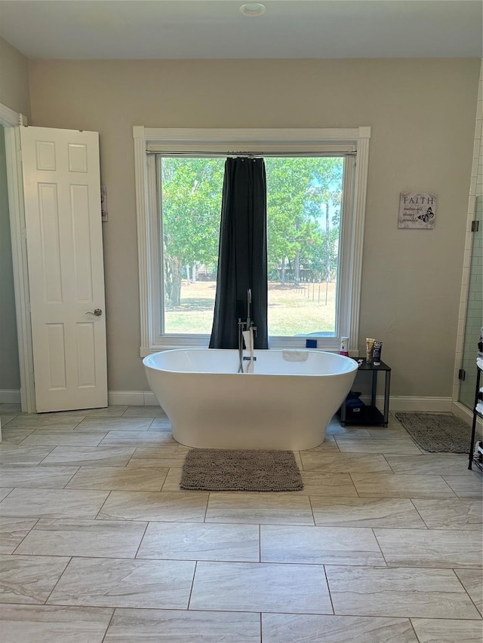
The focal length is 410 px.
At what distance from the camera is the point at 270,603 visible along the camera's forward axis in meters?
1.63

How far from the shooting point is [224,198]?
134 inches

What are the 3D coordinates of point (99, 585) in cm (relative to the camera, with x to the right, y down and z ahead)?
(-60, 111, 172)

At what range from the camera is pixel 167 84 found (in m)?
3.32

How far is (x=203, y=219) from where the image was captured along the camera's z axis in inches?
142

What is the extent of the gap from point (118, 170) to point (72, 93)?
702mm

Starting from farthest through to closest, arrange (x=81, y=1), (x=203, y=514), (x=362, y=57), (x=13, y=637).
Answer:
(x=362, y=57), (x=81, y=1), (x=203, y=514), (x=13, y=637)

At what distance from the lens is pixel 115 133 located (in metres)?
3.40

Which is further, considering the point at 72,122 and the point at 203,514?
the point at 72,122

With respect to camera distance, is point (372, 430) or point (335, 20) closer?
point (335, 20)

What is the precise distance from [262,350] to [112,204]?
5.86 ft

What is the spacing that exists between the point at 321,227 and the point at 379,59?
53.7 inches

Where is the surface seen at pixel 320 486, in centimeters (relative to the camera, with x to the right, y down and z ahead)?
(47, 99, 246)

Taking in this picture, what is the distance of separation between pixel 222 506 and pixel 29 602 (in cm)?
97

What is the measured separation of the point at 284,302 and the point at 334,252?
2.06ft

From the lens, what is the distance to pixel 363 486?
246cm

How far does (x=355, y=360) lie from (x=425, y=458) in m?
0.91

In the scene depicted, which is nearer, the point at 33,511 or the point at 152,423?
the point at 33,511

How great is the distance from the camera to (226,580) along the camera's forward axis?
5.72 feet

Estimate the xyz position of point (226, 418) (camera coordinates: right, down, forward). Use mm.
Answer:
(-103, 679, 2848)

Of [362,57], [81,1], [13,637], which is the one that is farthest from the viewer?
[362,57]

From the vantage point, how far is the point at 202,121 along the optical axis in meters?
3.36

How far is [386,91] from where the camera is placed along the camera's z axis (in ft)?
10.8
